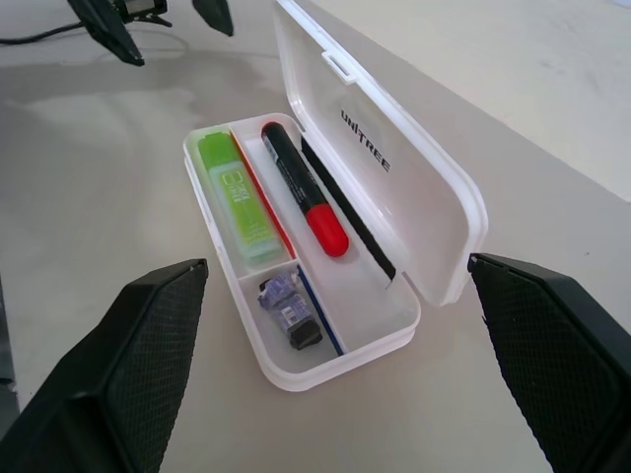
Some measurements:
What's the additional depth of the spot at pixel (533, 68) compared with the thin black stick at (347, 211)? Give it in cm.
18.9 cm.

